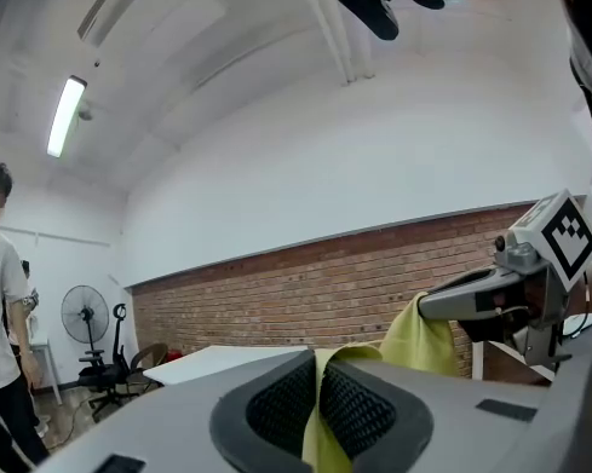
### Distance of point (x=395, y=298) from camera < 0.6 m?
no

### Which has the larger distance to the camera, point (x=358, y=240) or point (x=172, y=241)? Tell me briefly.
Point (x=172, y=241), I'd say.

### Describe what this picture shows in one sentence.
A dark gripper in the foreground and another robotic gripper on the right hold a yellow cloth over a pale surface, in a white-walled room with a strip of brick, a standing fan, an office chair and people at the left.

